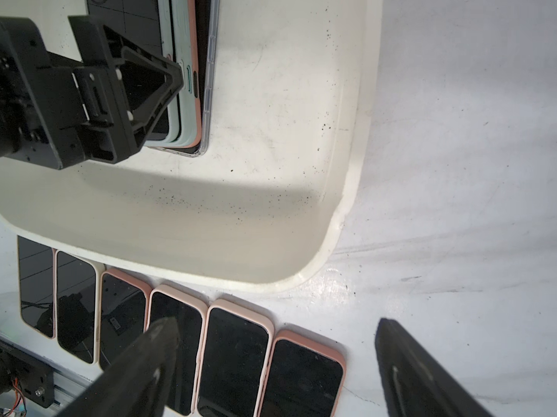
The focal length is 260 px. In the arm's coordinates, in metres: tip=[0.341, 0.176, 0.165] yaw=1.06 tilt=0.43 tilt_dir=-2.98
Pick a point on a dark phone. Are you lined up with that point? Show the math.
Dark phone: pixel (33, 253)
Going straight down, the gripper lands at: (310, 256)
Gap right in the picture ≈ -0.397 m
Gap up in the picture ≈ -0.071 m
Picture right, in the arm's axes = (cos(yaw), sin(yaw)) = (cos(1.06), sin(1.06)) = (0.489, 0.872)
Picture up, in the arm's axes = (-sin(yaw), cos(yaw)) = (-0.872, 0.489)
Move = gap right × picture right + gap up × picture up = -0.397 × (0.489, 0.872) + (-0.071) × (-0.872, 0.489) = (-0.132, -0.381) m
Goal = tip + move = (0.341, 0.176) + (-0.132, -0.381) = (0.209, -0.205) m
Length of the move = √((-0.132)² + (-0.381)²) = 0.403 m
Lined up (within 0.02 m)? 0.403 ≥ 0.02, so no
